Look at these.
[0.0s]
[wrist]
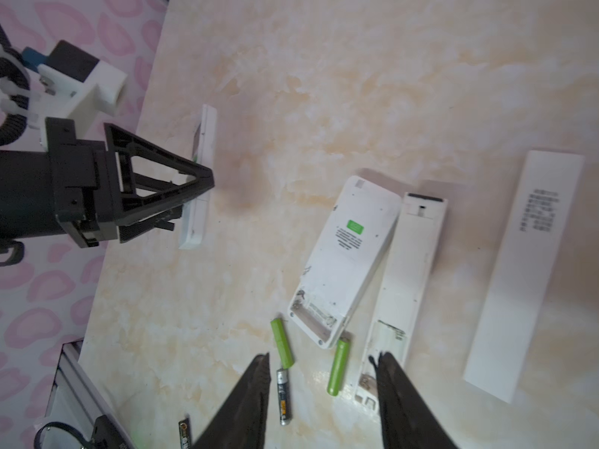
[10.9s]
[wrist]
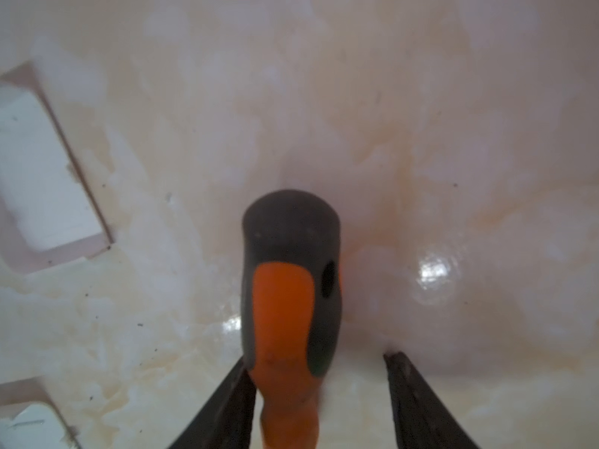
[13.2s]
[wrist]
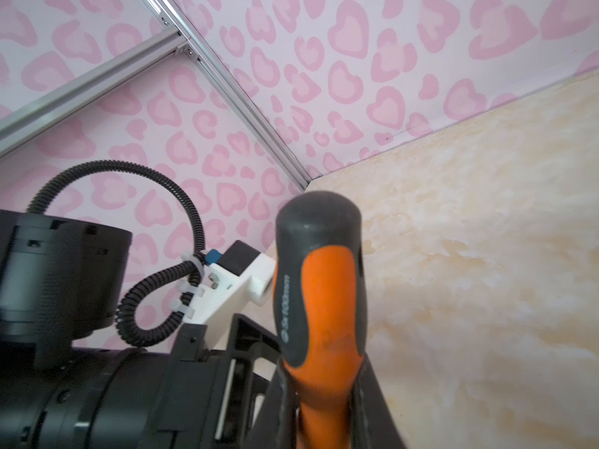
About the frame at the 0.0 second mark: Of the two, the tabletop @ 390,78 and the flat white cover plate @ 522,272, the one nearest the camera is the flat white cover plate.
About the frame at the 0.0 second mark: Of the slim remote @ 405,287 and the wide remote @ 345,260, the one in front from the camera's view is the slim remote.
